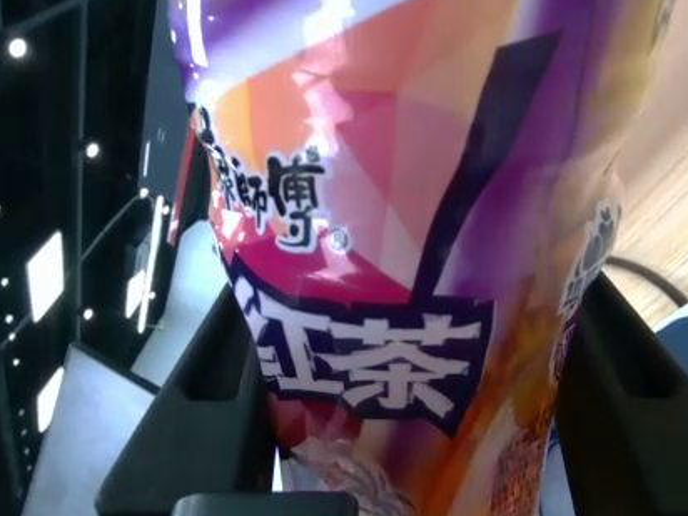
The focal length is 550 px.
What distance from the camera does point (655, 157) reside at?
1.095 feet

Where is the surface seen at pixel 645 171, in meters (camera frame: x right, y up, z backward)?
(0.193, 0.056, -0.341)

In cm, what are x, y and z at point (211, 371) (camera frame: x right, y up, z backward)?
(-2.1, -1.8, -8.7)

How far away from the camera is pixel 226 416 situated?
77mm

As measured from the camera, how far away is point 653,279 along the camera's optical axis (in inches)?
11.45

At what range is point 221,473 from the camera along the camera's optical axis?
69 millimetres

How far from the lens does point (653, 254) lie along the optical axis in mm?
299

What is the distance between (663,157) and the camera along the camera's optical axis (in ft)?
1.067

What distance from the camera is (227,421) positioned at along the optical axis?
3.01 inches

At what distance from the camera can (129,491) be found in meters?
0.068

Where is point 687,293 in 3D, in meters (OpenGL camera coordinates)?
(0.171, -0.018, -0.265)

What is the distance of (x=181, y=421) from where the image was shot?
77 mm
